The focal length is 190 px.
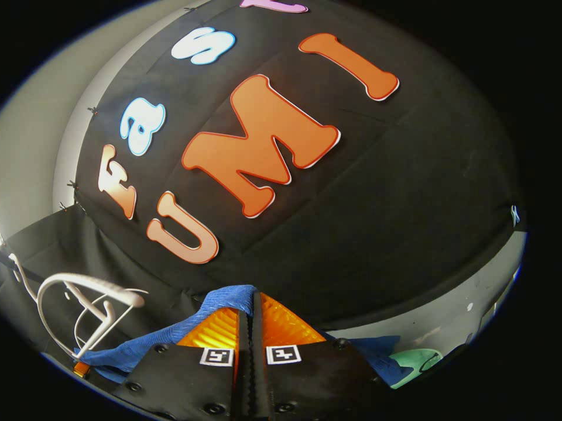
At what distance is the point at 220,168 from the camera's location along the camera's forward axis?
1.701ft

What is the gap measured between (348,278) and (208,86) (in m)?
0.954

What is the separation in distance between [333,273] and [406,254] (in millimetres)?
336

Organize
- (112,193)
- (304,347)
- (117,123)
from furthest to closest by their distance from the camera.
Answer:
(112,193) > (117,123) > (304,347)

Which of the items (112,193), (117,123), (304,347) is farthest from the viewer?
(112,193)

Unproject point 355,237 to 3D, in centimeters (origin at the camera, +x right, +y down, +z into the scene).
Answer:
(25.7, 10.0, 60.7)

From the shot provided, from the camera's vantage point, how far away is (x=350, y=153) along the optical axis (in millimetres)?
480

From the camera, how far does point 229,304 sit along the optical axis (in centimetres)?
11.1

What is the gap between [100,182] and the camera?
58.9 centimetres

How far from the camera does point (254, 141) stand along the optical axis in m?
0.484

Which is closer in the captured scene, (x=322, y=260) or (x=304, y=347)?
(x=304, y=347)

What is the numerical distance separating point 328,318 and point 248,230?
92.6 centimetres

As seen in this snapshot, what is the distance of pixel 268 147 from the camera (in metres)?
0.486

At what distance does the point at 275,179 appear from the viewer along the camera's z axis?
518 mm

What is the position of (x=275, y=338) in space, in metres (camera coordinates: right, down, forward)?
(0.001, 0.075, 0.077)

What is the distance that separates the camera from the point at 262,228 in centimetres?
60.2

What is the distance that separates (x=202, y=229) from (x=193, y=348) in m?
0.608

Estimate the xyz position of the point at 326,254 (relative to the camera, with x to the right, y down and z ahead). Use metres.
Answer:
(0.167, 0.176, 0.650)

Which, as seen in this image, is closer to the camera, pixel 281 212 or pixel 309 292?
pixel 281 212

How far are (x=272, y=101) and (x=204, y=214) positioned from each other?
0.455 m

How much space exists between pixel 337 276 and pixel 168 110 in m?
0.954

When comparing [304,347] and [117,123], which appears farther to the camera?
[117,123]

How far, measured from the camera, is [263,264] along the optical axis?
26.86 inches
